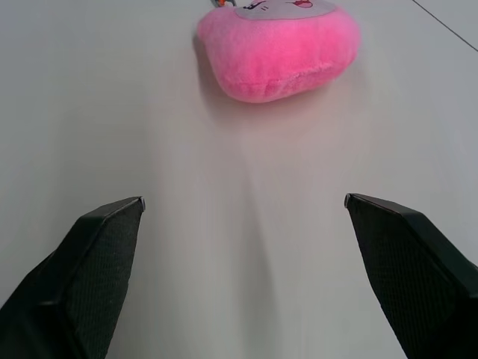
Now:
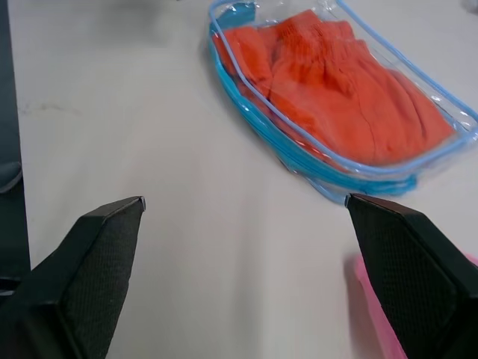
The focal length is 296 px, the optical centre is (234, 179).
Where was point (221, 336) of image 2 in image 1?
[60, 122]
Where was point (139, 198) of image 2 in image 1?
on the gripper
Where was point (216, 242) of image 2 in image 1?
[44, 53]
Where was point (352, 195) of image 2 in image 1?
on the gripper
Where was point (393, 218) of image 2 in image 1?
on the gripper
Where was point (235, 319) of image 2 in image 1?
[74, 109]
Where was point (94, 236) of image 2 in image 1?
on the gripper
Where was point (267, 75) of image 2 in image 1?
out of view
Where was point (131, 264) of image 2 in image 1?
on the gripper
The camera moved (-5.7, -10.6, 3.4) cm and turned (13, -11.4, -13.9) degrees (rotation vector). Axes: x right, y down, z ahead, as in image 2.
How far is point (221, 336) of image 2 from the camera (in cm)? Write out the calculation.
Match in image 1: (60, 122)
Lens distortion: small
Corrected for the turn = (60, 122) rotated by (-13, 11.4, 13.9) degrees = (144, 162)
Shift in y = 162 - 336 = -174 px
Pixels from centre = 162 - 179 = -17 px
Depth = (focal length * move down - pixels from centre * move ahead) / shift = (296 * (-10.6) - (-17) * 3.4) / (-174) = (-3137.6 - (-57.8)) / (-174) = -3079.8 / (-174) = 17.7 cm
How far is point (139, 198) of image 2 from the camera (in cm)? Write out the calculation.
Match in image 1: it moves with the camera, so can't triangulate
Depth ~ 10.0 cm
